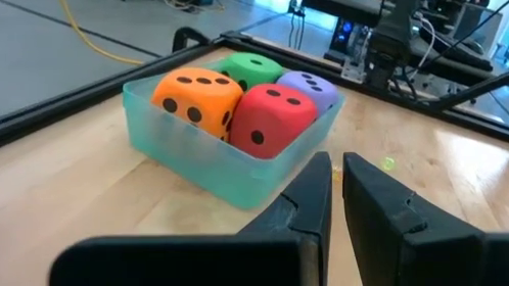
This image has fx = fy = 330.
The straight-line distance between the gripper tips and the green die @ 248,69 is 13.9 inches.
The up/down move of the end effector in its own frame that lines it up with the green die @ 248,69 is 2.0 inches down.
